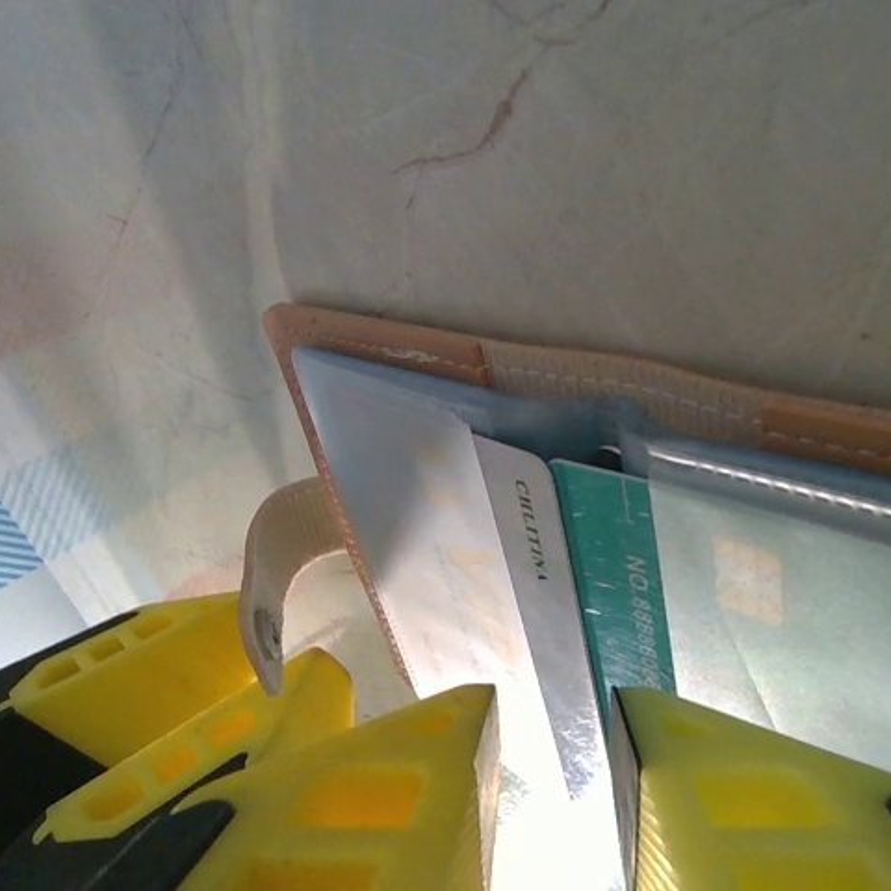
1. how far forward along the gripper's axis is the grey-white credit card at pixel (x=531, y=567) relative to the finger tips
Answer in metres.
About 0.022m
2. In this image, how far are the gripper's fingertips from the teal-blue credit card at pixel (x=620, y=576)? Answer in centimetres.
About 2.0cm
